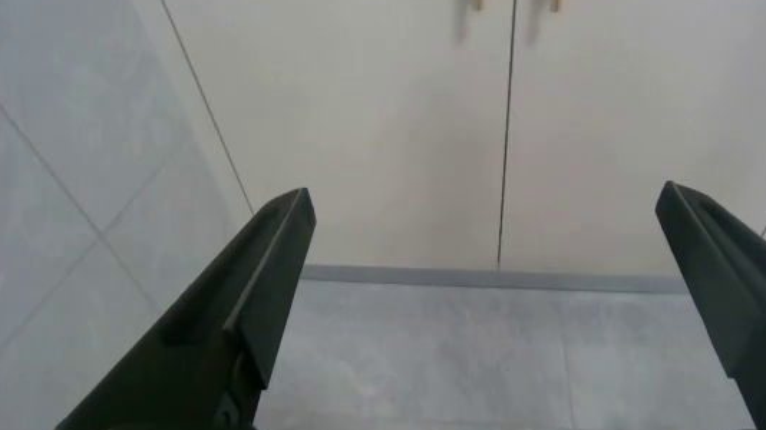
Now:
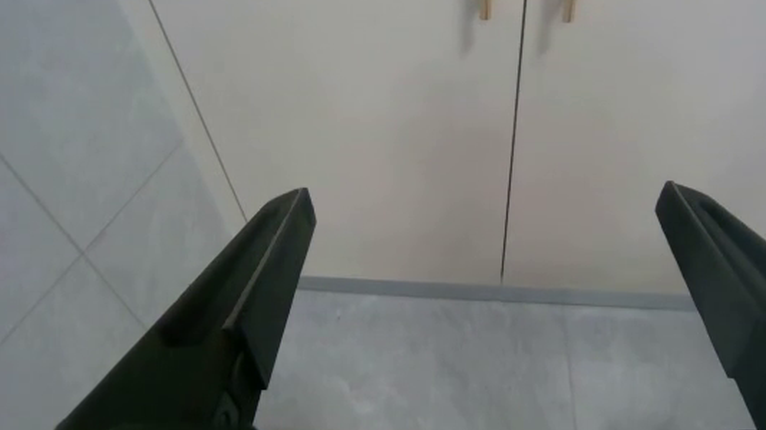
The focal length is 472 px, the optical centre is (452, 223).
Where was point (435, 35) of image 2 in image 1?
[431, 26]
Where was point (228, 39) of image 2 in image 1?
[236, 33]
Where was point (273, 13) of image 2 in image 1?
[278, 8]
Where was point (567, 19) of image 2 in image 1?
[554, 9]
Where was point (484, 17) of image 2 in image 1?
[476, 8]
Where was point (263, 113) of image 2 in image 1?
[268, 104]
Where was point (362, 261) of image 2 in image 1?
[363, 249]
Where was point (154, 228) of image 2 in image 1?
[166, 215]
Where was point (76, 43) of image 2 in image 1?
[95, 38]
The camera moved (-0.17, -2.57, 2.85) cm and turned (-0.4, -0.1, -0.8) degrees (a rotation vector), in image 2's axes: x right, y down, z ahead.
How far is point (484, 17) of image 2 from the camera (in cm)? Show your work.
In image 1: (476, 8)
Lens distortion: small
Without the rotation = (476, 8) rotated by (0.4, 0.1, 0.8) degrees = (480, 4)
Parallax in y = 4 - 17 = -13 px
Pixels from centre = 4 - 223 = -219 px
Depth = (focal length * move down - pixels from centre * move ahead) / parallax = (472 * (-2.57) - (-219) * 2.85) / (-13) = (-1213.04 - (-624.15)) / (-13) = -588.89 / (-13) = 45.3 cm
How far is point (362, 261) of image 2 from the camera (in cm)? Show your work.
In image 1: (363, 249)
Lens distortion: small
Without the rotation = (363, 249) rotated by (0.4, 0.1, 0.8) degrees = (364, 244)
Parallax in y = 244 - 261 = -17 px
Pixels from centre = 244 - 223 = 21 px
Depth = (focal length * move down - pixels from centre * move ahead) / parallax = (472 * (-2.57) - 21 * 2.85) / (-17) = (-1213.04 - 59.85) / (-17) = -1272.89 / (-17) = 74.9 cm
